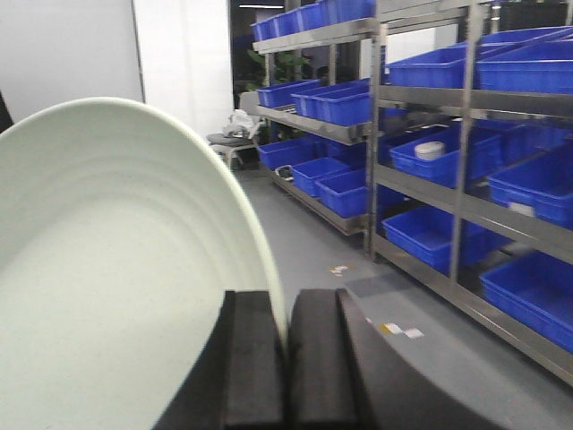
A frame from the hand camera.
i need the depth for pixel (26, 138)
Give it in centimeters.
It's 16.0 centimeters away.
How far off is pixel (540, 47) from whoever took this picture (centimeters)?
It's about 156.7 centimeters away.
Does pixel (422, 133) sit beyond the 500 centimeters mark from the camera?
No
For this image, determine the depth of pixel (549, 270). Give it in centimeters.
Roughly 178.5 centimeters from the viewpoint.
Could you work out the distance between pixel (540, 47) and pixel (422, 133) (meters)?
Just about 0.879 meters.
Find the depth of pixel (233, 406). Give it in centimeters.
Close to 7.3 centimeters.
